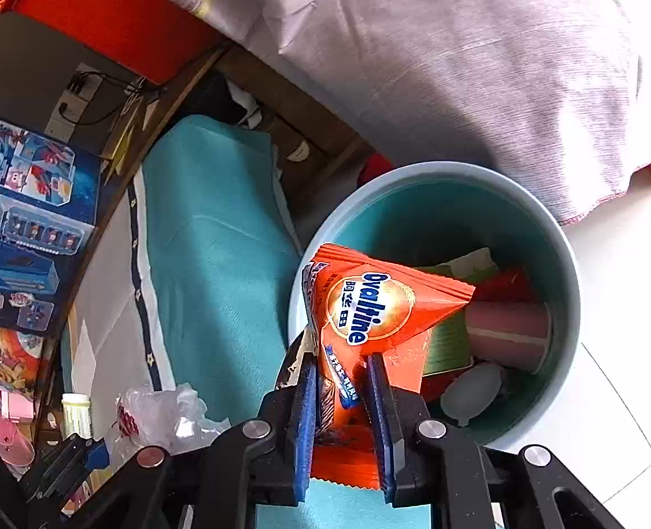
What is the depth value of the pink cup seen at (x=509, y=335)? Give it in cm. Not visible? Then just say can't see it. Answer: 27.6
Along the camera's optical axis, how much farther is the spot at (x=434, y=358) than the orange Ovaltine wrapper seen at (x=374, y=308)? Give it in cm. Not visible? Then just say can't see it. Answer: 15.4
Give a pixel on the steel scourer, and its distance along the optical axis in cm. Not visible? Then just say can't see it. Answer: can't see it
